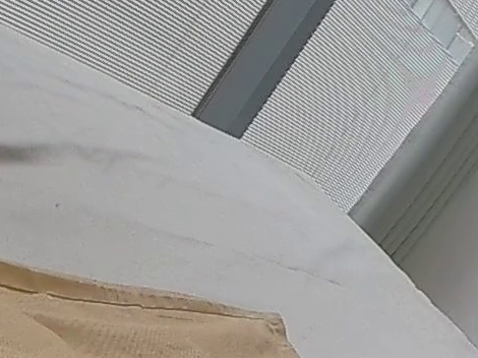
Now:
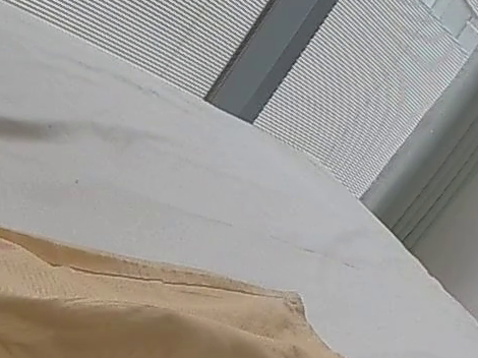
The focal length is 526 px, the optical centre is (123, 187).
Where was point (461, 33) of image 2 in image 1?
[451, 43]
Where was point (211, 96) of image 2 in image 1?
[199, 110]
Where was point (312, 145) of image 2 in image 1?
[302, 157]
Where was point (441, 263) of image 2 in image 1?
[432, 275]
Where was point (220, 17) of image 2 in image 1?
[209, 31]
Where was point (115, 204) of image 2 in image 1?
[95, 226]
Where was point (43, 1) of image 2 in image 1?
[32, 15]
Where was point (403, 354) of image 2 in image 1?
out of view
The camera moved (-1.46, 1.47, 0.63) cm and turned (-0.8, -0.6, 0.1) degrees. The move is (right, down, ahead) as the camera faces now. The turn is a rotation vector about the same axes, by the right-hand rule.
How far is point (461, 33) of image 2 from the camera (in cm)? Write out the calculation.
Same point in image 1: (451, 43)
Lens distortion: too large to triangulate
Depth ≈ 163.2 cm
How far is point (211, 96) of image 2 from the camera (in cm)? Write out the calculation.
Same point in image 1: (199, 110)
Lens distortion: small
With the camera's turn undone = (199, 110) rotated by (0.8, 0.6, -0.1) degrees = (205, 102)
Parallax in x = 205 − 211 = -6 px, too small to triangulate
Depth ≈ 154.6 cm
